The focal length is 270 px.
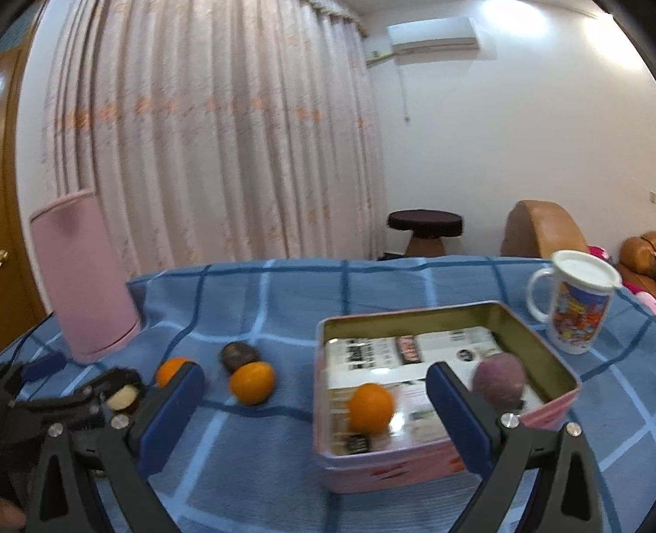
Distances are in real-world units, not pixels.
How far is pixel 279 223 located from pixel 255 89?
76.6 cm

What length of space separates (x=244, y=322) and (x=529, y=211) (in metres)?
1.364

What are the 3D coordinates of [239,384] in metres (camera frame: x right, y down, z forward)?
(-0.074, 0.099, 0.201)

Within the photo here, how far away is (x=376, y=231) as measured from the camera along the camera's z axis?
2506 mm

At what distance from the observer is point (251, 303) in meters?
0.339

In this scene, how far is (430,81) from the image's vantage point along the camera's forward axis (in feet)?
6.215

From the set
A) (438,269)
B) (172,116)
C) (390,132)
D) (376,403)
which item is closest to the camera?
(376,403)

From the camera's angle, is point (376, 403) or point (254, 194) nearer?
point (376, 403)

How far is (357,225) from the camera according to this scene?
88.99 inches

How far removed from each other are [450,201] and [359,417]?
247.2 cm

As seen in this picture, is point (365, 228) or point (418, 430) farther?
point (365, 228)

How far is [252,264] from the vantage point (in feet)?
1.234

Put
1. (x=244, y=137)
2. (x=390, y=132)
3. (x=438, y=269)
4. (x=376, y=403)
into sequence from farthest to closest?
1. (x=390, y=132)
2. (x=244, y=137)
3. (x=438, y=269)
4. (x=376, y=403)

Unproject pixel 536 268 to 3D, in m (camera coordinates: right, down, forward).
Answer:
(0.308, -0.005, 0.308)

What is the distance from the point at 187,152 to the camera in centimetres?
104.7

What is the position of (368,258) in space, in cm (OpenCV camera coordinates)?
(37.3, -7.5, 247.3)

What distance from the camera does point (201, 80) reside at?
95.5cm

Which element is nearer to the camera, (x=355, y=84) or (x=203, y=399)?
(x=203, y=399)

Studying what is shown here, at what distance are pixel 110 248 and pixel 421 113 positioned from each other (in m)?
2.558

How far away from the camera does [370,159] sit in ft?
7.406

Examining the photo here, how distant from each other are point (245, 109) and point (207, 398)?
140.8 cm

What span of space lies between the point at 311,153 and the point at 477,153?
1466 mm

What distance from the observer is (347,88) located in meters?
1.880
